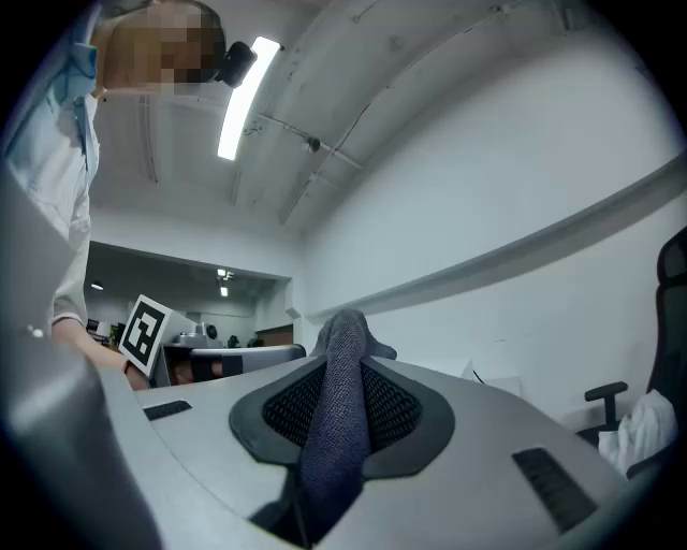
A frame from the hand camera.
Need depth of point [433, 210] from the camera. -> Estimated at 39.4 inches.
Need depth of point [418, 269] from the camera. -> Estimated at 41.3 inches.
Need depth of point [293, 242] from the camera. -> Estimated at 105.5 inches.
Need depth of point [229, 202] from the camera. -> Estimated at 85.1 inches.
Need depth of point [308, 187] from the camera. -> Estimated at 78.0 inches.
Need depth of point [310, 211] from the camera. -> Estimated at 97.3 inches.
